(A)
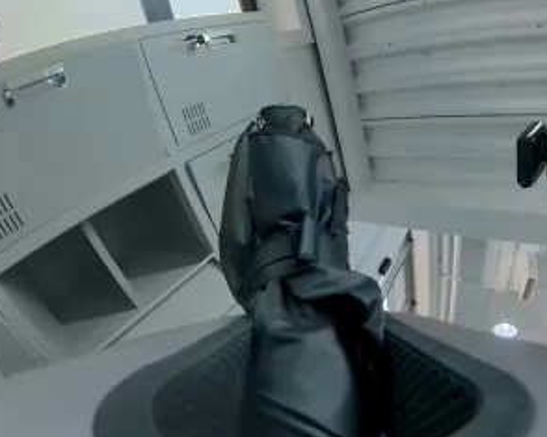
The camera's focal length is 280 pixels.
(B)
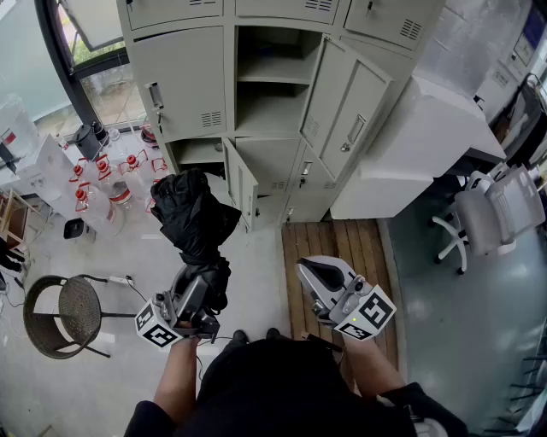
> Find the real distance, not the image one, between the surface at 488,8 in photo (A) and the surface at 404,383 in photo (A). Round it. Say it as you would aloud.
One hundred eighty-five centimetres
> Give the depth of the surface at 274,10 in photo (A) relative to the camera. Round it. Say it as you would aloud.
One hundred fifty-five centimetres
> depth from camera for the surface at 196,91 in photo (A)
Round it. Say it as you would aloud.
Sixty-four centimetres
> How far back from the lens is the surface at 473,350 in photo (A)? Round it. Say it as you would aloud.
Six centimetres
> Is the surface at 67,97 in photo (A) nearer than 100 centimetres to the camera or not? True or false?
True
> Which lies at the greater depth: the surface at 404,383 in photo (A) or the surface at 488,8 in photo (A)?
The surface at 488,8 in photo (A)
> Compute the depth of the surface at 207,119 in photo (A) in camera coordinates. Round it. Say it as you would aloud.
Sixty-eight centimetres
